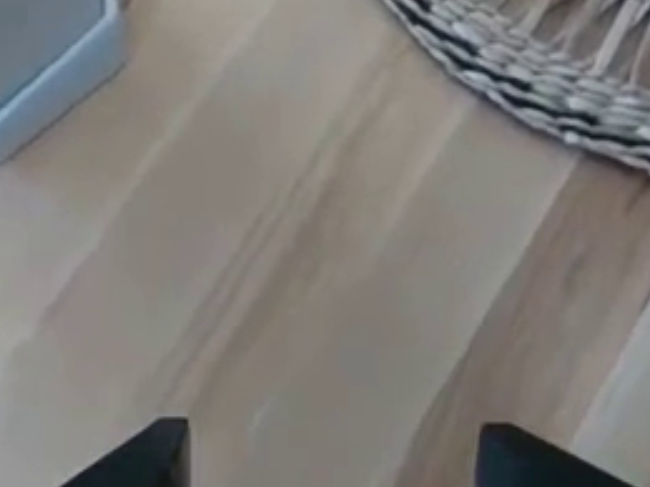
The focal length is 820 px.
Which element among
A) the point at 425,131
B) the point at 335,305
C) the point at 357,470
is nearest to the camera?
the point at 357,470

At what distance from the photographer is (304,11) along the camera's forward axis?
1.089ft

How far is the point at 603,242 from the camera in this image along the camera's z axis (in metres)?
0.288

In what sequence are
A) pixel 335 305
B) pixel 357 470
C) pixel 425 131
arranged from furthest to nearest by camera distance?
pixel 425 131, pixel 335 305, pixel 357 470

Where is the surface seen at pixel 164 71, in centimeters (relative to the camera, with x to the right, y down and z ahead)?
(-6.4, -6.7, 32.4)

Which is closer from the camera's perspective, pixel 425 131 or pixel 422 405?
pixel 422 405

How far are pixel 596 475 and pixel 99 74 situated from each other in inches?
10.63

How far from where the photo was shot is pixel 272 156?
12.08 inches

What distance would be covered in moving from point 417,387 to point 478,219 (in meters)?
0.065

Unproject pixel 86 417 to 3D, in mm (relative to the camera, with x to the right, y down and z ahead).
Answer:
(-82, 60, 270)

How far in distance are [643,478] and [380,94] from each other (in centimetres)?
16.4

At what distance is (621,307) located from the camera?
0.279 m

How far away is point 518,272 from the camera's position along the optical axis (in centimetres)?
28.5

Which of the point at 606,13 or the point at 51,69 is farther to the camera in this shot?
the point at 606,13

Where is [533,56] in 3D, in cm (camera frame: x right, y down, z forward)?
(7.6, -6.8, 31.3)

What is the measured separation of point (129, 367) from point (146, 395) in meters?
0.012

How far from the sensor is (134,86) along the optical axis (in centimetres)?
32.2

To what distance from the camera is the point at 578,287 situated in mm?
282

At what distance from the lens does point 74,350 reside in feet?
0.919

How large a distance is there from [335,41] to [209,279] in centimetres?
10.8

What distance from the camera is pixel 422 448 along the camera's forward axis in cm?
26.2

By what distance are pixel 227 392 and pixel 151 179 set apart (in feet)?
0.288

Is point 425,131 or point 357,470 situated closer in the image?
point 357,470
